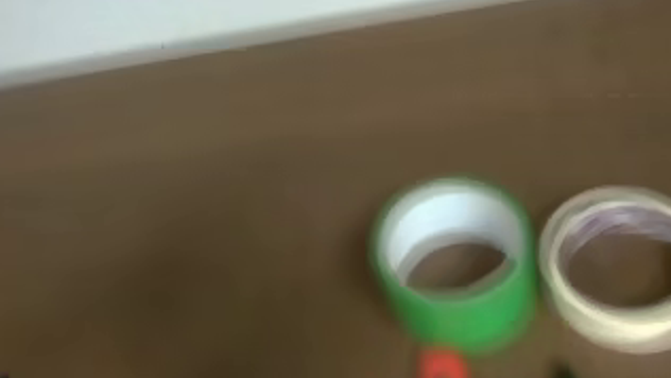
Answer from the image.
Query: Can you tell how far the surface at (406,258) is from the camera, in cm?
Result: The surface at (406,258) sits about 44.5 centimetres away.
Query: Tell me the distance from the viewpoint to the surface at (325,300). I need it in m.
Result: Its depth is about 0.446 metres.
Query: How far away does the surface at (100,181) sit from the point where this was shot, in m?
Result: It's roughly 0.576 metres from the lens.
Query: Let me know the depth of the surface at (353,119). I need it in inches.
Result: The depth is 21.8 inches.
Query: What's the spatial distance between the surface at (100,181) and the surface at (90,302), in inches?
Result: Roughly 4.8 inches in a straight line.
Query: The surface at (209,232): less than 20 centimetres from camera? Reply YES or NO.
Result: NO
